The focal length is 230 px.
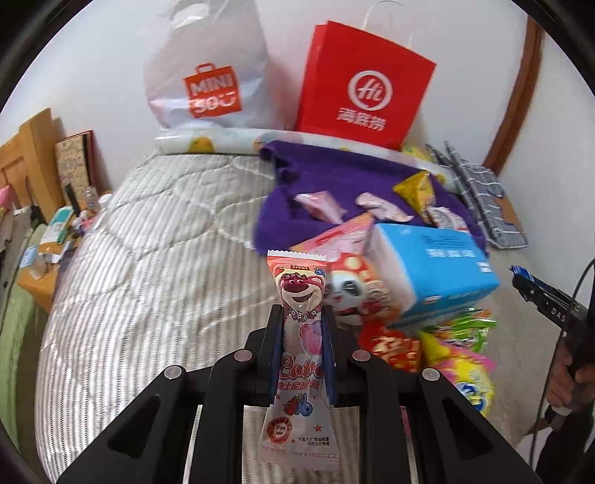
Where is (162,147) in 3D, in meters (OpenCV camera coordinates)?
(-0.238, -0.180, 0.307)

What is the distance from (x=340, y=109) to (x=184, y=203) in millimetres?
326

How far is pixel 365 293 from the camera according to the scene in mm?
165

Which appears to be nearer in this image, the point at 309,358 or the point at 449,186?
the point at 309,358

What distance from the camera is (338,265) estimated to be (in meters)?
0.17

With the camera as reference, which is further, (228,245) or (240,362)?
(228,245)

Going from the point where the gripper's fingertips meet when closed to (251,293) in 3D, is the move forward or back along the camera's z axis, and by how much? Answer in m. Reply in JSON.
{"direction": "forward", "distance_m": 0.063}

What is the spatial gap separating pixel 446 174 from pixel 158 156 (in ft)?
2.00

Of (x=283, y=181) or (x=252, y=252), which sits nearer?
(x=252, y=252)

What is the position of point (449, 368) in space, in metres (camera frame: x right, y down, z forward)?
(0.100, 0.078, 0.118)

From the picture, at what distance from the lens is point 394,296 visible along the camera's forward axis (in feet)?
0.57

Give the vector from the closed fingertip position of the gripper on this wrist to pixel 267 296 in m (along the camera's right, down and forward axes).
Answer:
(-0.030, 0.002, 0.064)

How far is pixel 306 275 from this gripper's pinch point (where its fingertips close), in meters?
0.02

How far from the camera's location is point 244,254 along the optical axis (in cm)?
22.2

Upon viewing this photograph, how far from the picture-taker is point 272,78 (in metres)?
0.30

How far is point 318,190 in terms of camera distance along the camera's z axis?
319 millimetres

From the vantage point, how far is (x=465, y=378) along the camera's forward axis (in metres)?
0.11

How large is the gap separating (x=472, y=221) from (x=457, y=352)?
286mm

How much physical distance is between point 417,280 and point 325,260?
0.08 meters

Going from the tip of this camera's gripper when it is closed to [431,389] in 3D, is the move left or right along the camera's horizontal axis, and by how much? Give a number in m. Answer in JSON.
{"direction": "right", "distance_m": 0.042}

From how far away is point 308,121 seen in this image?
0.39 meters

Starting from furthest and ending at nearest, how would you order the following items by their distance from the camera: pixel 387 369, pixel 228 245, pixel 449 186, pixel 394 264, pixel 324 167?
pixel 449 186 > pixel 324 167 > pixel 228 245 > pixel 394 264 > pixel 387 369

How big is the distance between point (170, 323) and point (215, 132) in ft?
1.00

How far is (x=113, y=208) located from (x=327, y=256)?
0.28 metres

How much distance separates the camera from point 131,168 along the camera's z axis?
48.3cm

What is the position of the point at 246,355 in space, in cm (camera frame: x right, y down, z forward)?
(-2.1, 3.7, 7.6)

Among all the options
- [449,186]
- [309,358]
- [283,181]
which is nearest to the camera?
[309,358]
